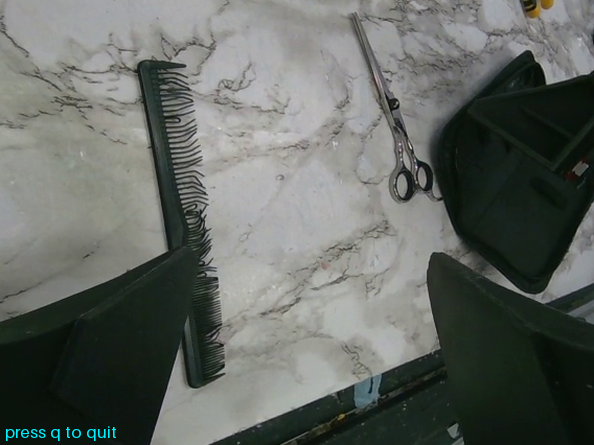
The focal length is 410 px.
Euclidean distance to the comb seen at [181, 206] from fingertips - 9.8 centimetres
